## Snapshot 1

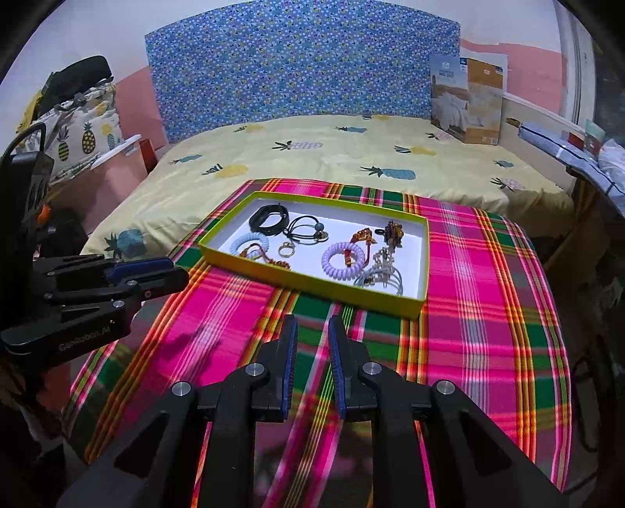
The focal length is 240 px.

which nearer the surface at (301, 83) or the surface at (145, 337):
the surface at (145, 337)
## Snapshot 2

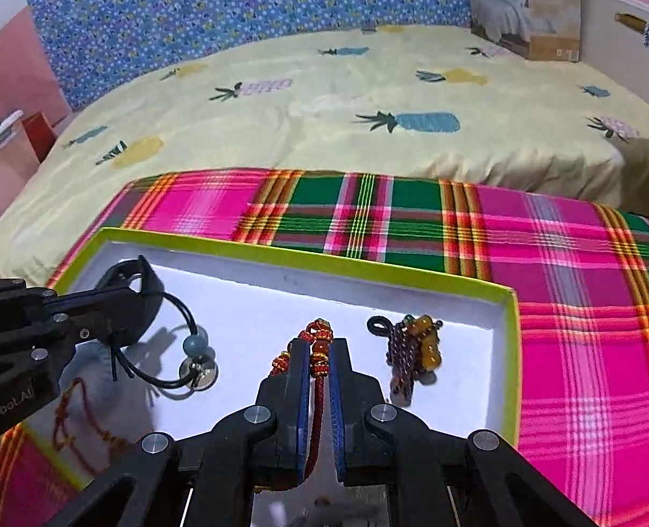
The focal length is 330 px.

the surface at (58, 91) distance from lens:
0.894 meters
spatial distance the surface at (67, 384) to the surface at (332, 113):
0.538 meters
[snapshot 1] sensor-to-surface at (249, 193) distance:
0.447 meters
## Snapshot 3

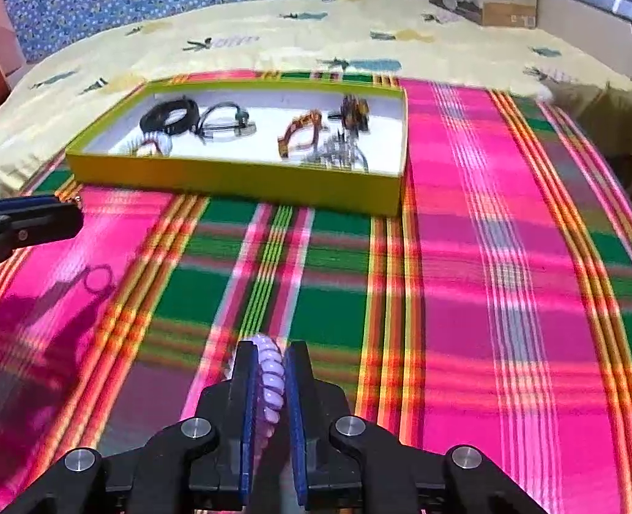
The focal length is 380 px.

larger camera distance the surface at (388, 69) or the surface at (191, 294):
the surface at (388, 69)
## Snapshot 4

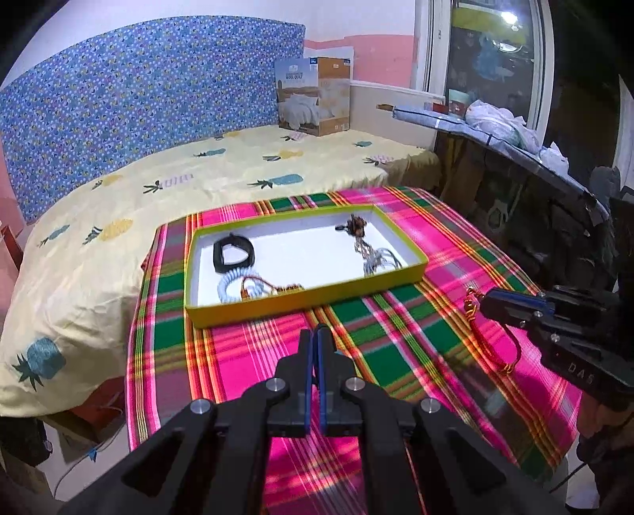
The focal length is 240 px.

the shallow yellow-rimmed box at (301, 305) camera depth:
0.250 meters
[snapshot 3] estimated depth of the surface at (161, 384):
0.163 meters
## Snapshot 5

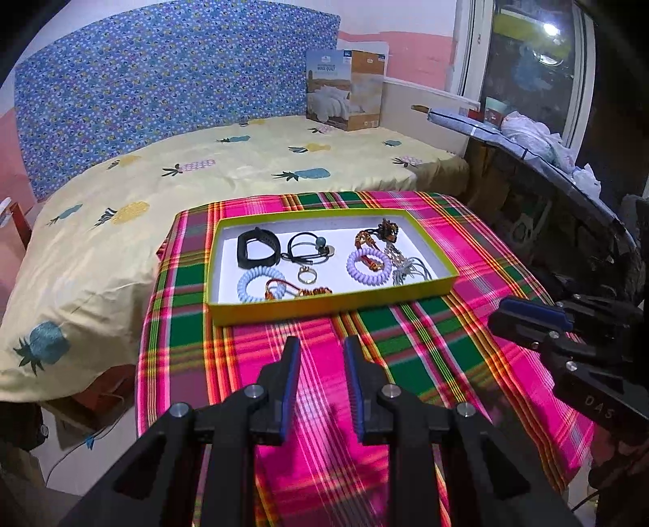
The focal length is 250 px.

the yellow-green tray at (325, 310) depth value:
0.246 meters
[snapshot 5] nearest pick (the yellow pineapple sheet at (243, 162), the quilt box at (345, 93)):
the yellow pineapple sheet
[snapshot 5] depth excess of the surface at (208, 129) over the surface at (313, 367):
0.859 meters
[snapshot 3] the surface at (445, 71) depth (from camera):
0.659 meters
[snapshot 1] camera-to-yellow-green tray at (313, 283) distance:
0.249 meters
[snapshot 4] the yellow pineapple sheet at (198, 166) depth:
0.859 meters
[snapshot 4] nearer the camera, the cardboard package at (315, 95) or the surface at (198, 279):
the surface at (198, 279)
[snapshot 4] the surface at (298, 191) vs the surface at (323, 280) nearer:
the surface at (323, 280)
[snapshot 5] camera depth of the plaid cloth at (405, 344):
0.234 meters
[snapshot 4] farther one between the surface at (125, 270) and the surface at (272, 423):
the surface at (125, 270)
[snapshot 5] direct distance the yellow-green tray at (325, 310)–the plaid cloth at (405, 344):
0.089 meters
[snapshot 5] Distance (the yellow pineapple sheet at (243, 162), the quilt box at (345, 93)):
0.829 meters
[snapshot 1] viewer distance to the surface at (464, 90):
0.828 meters
